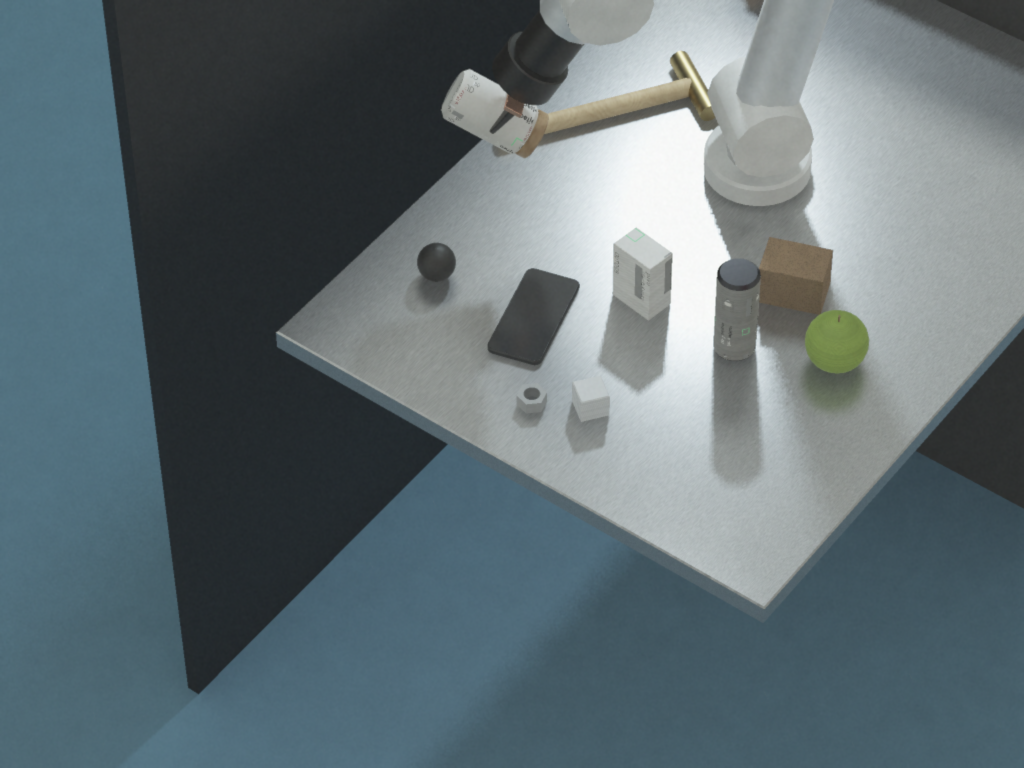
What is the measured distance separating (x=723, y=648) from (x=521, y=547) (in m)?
0.349

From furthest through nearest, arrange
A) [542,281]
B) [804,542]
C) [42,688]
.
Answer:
[42,688], [542,281], [804,542]

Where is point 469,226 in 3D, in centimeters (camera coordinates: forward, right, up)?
(454.0, -5.4, 19.9)

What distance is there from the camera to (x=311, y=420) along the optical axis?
199.51 inches

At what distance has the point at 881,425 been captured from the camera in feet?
14.155

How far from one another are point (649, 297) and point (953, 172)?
0.473m

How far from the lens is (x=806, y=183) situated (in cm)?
457.8

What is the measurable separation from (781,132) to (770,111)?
0.034 meters

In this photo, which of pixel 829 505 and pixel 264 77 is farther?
pixel 264 77

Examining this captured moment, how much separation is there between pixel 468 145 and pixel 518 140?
693 mm

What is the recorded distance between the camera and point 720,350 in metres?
4.376

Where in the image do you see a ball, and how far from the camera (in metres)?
(436, 262), 4.441 metres

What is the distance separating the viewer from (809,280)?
14.415 feet

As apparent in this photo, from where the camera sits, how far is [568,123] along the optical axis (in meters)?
4.639

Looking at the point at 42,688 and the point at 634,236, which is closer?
the point at 634,236

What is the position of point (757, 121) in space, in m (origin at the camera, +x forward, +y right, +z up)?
(4.459, 0.305, 0.326)

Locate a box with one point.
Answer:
(642, 273)

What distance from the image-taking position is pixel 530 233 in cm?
453.1

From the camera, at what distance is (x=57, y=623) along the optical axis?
525.7cm
